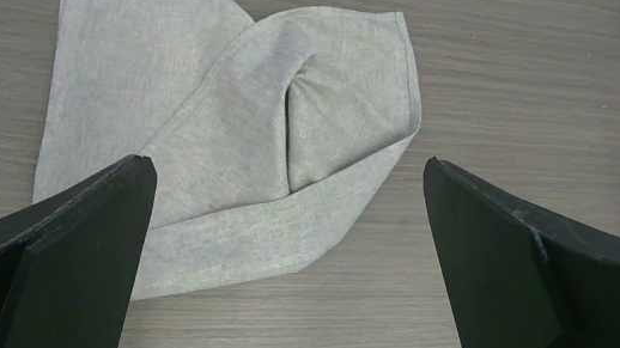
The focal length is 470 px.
Prompt: Is the cloth seen at (272, 124) within a radius of 17 cm around the gripper fingertips?
Response: no

